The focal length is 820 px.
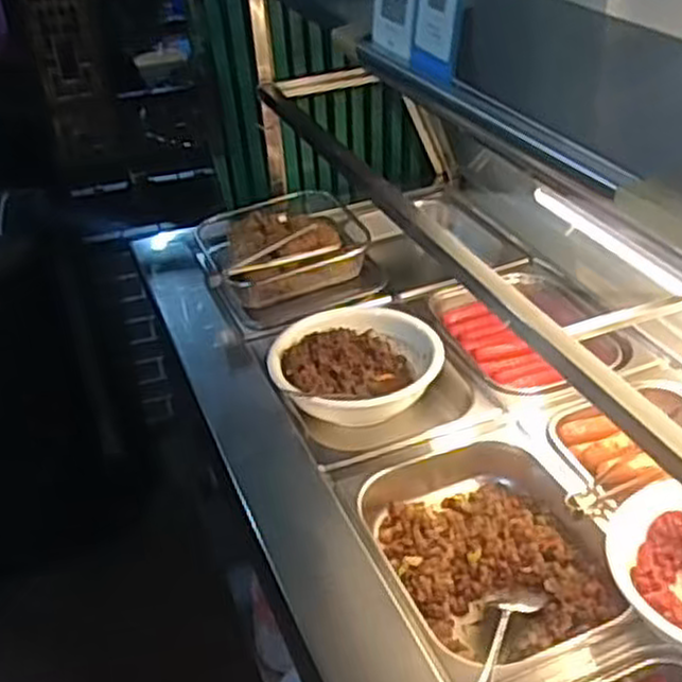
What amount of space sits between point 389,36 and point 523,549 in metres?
0.603

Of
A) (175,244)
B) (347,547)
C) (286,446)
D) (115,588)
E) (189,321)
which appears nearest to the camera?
(347,547)

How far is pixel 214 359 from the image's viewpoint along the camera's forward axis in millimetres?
1241

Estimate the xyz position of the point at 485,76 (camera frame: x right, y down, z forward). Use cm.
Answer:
(28.3, -51.8, 161.3)

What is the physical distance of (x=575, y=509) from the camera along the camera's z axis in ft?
3.081

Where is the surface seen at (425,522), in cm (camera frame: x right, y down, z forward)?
(10.5, 22.4, 100.4)

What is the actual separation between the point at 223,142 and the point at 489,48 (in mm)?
555

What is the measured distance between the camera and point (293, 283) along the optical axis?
140.8cm

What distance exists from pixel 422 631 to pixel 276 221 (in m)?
0.883

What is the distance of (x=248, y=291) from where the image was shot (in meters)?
1.371

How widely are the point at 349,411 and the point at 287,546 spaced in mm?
304

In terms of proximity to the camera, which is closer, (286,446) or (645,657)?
(645,657)

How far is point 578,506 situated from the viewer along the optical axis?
93.9 cm

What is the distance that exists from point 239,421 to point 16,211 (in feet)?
3.331

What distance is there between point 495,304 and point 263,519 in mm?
365

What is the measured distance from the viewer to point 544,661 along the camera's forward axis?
2.624 feet

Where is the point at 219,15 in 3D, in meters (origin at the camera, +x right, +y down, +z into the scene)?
(-0.225, -0.601, 1.532)

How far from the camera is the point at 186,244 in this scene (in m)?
1.528

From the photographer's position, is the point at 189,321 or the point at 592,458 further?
the point at 189,321

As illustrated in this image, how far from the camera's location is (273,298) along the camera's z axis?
4.554 feet

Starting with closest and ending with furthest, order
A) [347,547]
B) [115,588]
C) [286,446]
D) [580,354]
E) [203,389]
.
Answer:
[580,354], [347,547], [286,446], [203,389], [115,588]

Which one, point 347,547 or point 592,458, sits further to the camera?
point 592,458

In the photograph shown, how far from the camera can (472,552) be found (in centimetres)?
96.4
